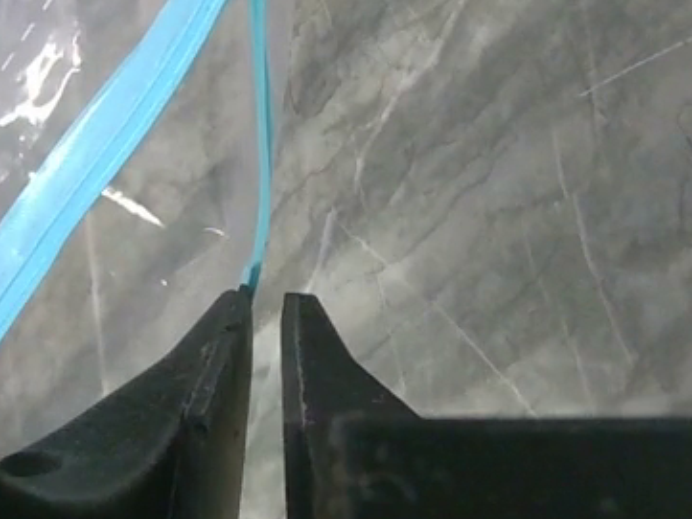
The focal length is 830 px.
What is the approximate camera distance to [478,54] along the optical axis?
7.25 inches

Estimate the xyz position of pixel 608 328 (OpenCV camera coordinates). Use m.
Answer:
(0.053, 0.014, 0.172)

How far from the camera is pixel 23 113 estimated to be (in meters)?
0.259

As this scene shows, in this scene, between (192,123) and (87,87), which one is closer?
(192,123)

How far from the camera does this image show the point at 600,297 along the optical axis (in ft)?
0.566

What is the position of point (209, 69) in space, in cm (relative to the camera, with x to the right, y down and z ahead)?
(-3.7, -5.2, 22.2)

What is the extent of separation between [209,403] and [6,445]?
0.653ft

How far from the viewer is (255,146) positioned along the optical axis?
215mm

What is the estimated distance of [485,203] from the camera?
18.4cm

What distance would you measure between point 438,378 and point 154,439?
11.6 cm

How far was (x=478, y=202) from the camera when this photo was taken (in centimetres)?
18.5

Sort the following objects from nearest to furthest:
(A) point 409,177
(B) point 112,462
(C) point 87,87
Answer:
(B) point 112,462, (A) point 409,177, (C) point 87,87

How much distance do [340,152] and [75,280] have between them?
9.8 cm

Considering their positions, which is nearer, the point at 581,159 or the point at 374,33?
the point at 581,159

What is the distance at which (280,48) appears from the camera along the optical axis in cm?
21.0

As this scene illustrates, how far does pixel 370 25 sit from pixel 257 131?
0.041 meters

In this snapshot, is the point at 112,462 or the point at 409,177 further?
the point at 409,177

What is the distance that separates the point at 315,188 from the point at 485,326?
0.054 metres

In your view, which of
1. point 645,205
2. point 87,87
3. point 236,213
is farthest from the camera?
point 87,87

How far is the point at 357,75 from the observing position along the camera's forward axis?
199 mm

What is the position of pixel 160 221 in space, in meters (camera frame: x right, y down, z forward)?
(-0.053, -0.011, 0.231)

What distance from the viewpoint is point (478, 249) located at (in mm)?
185

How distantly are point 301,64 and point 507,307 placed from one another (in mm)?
79
